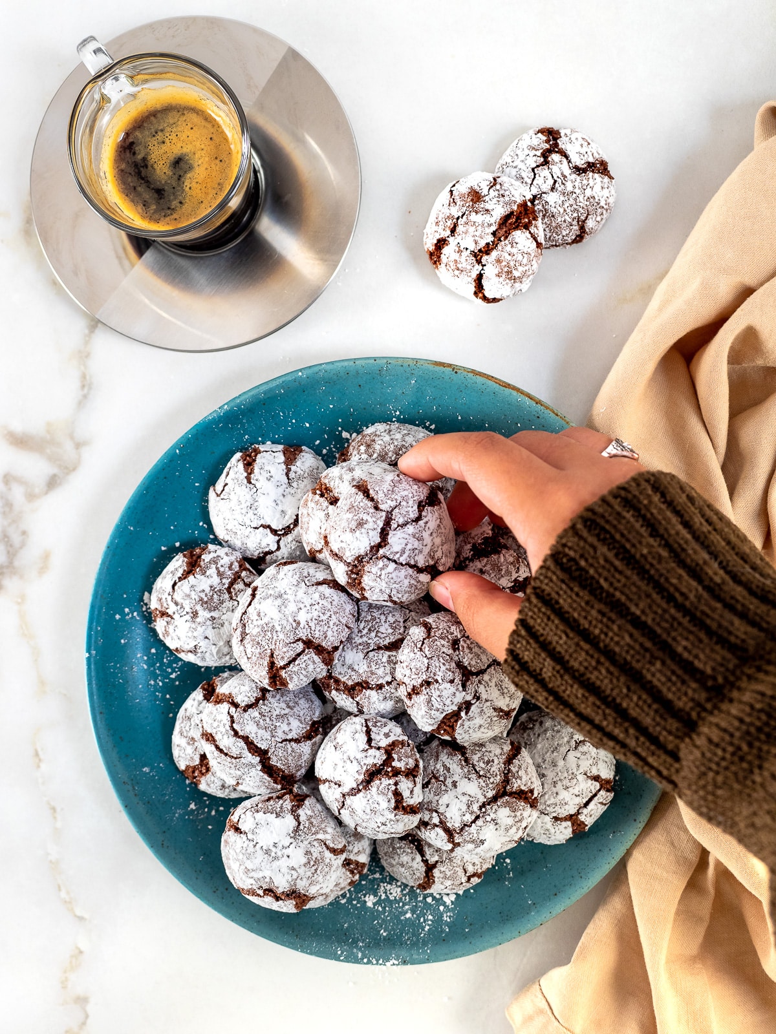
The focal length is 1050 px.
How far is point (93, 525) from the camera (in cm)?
46.2
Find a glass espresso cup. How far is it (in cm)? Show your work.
Location: (163, 148)
Endpoints: (80, 44), (235, 239)
Span in the image = sqrt((235 - 80)**2 + (239 - 44)**2) = 249 px
True span ~ 10.1 cm
Distance = focal length * true span / span in the image = 1050 * 10.1 / 249 = 42.6 cm
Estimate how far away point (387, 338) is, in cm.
45.6
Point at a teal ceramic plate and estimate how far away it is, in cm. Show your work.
Location: (165, 682)
Endpoints: (227, 404), (398, 963)
Span in the image = sqrt((398 - 227)**2 + (963 - 404)**2) = 585 px
True span ~ 23.5 cm
Distance = focal length * true span / span in the image = 1050 * 23.5 / 585 = 42.2 cm
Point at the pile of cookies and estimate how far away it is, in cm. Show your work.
Location: (357, 684)
Endpoints: (246, 452), (456, 890)
Span in the image = sqrt((456 - 246)**2 + (890 - 452)**2) = 486 px
True span ~ 18.2 cm
Distance = focal length * true span / span in the image = 1050 * 18.2 / 486 = 39.3 cm
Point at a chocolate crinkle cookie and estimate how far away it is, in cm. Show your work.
Location: (287, 852)
Endpoints: (227, 823), (353, 883)
Span in the image = sqrt((353 - 227)**2 + (883 - 823)**2) = 140 px
True span ~ 5.2 cm
Distance = focal length * true span / span in the image = 1050 * 5.2 / 140 = 39.0 cm
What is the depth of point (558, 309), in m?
0.46
